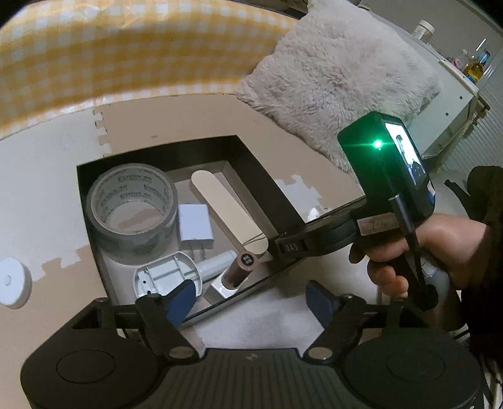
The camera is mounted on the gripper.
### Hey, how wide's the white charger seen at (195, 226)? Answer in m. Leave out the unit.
0.035

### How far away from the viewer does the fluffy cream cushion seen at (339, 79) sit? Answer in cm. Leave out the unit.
35.4

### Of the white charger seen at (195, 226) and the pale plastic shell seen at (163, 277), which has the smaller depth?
pale plastic shell

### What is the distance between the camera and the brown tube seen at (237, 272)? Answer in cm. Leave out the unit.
17.4

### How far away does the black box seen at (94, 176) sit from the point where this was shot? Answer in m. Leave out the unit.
0.197

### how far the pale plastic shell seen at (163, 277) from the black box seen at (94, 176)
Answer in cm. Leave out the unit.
12.6

